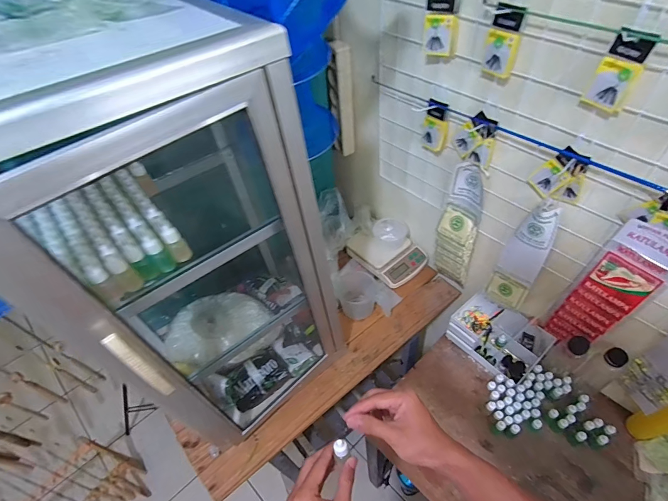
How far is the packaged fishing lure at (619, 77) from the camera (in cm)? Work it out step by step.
Endpoints: (640, 33), (598, 110)
True span ≈ 12.3 cm
Span in the image = √((640 - 598)² + (110 - 33)²) = 88 px
Focal length ≈ 350 px
Depth = focal length × true span / span in the image = 350 × 12.3 / 88 = 48.9 cm
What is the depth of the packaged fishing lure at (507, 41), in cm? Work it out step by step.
Endpoints: (511, 3), (495, 78)
True span ≈ 12.2 cm
Span in the image = √((511 - 495)² + (78 - 3)²) = 77 px
Depth = focal length × true span / span in the image = 350 × 12.2 / 77 = 55.5 cm
